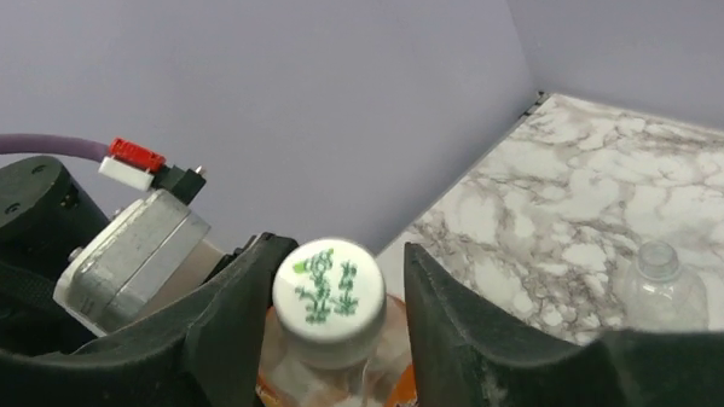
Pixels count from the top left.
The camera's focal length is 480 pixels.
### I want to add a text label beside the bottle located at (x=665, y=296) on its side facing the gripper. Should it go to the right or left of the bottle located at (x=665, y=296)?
Left.

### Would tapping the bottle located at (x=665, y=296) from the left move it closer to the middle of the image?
No.

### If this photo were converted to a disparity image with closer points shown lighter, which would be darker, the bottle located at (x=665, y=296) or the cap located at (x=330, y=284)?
The bottle.

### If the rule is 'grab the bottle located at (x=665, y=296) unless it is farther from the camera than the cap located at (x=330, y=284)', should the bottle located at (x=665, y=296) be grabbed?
No.

